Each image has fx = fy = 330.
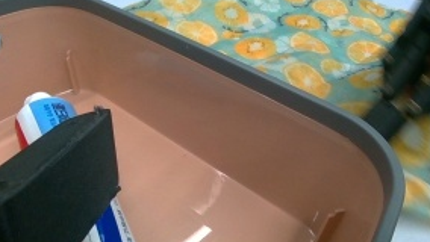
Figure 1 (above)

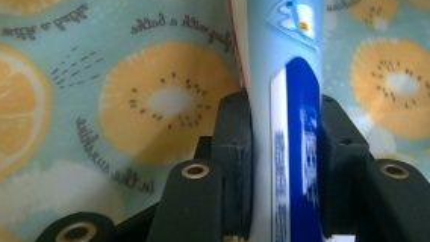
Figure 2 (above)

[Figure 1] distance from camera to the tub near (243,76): 18.3 cm.
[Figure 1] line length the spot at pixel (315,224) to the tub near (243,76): 10.0 cm.
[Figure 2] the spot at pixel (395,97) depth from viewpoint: 12.8 cm.
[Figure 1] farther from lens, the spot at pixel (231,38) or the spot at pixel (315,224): The spot at pixel (231,38).
